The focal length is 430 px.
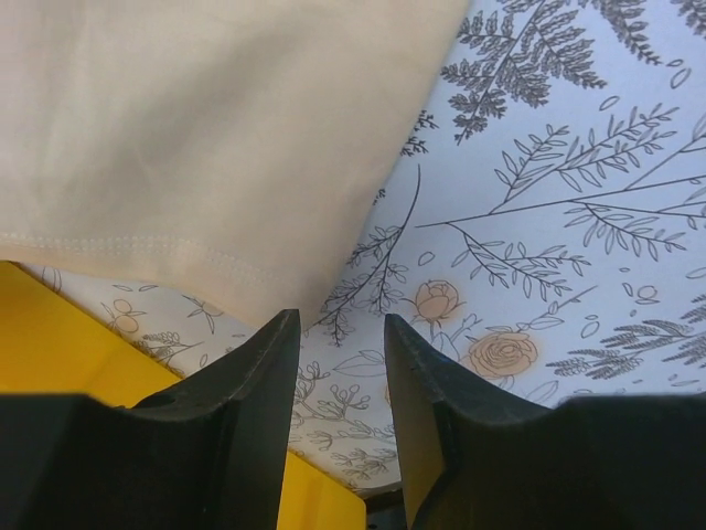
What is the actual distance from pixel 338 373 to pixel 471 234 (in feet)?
0.298

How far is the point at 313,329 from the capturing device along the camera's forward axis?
184mm

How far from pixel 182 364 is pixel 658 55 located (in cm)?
21.3

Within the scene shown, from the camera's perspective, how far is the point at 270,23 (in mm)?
112

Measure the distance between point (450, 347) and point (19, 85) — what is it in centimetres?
17.3

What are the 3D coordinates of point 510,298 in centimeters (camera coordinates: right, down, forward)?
(6.2, 1.1, 16.1)

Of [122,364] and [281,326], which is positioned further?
[122,364]

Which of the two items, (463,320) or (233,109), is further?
(463,320)

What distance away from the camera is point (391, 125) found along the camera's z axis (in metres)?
0.127

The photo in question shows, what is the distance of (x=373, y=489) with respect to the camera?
0.840ft

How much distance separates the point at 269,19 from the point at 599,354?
0.167 metres

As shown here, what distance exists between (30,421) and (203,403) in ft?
0.133

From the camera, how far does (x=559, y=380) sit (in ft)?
0.596

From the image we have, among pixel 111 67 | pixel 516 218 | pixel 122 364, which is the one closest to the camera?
pixel 111 67

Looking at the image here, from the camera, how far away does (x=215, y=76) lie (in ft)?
0.395

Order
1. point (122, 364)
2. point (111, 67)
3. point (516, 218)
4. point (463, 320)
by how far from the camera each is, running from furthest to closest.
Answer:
1. point (122, 364)
2. point (463, 320)
3. point (516, 218)
4. point (111, 67)

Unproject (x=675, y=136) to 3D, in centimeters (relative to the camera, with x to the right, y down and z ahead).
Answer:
(9.3, -3.7, 12.0)

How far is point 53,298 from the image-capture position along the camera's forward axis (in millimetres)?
185

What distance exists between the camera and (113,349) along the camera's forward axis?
0.192 m

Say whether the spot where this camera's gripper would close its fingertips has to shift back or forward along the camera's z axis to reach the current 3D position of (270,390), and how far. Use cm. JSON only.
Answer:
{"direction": "back", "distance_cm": 5.7}

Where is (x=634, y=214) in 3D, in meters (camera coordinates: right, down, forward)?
(0.092, -0.017, 0.135)

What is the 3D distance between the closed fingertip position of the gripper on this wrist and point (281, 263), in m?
0.029

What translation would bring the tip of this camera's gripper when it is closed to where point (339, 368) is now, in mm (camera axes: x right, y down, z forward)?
(-1, 27, 46)

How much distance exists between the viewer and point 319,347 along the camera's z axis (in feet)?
0.622

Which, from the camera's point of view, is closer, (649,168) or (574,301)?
(649,168)

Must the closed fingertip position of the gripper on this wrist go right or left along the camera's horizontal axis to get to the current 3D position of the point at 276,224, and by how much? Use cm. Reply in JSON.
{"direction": "left", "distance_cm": 2.2}
